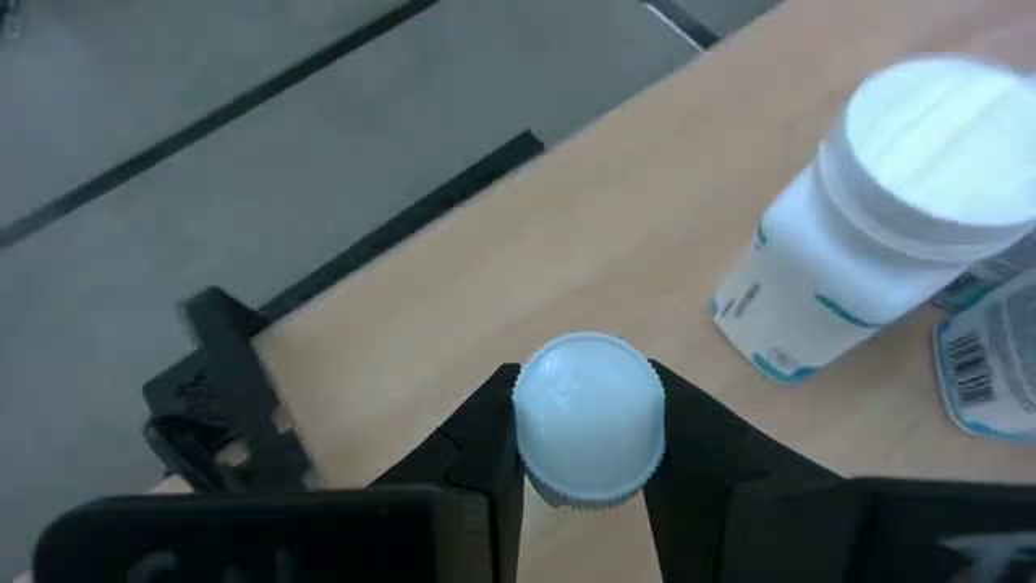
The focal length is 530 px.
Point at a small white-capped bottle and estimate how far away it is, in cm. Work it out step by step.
Pixel: (590, 417)
Edges: (588, 332), (588, 509)
Size in pixels = 509 − 332 = 177 px
Real size ≈ 2.9 cm
Distance from the camera = focal length × real size ÷ size in pixels = 530 × 2.9 ÷ 177 = 8.7 cm
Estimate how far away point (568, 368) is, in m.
0.090
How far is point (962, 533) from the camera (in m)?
0.035
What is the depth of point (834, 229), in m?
0.109
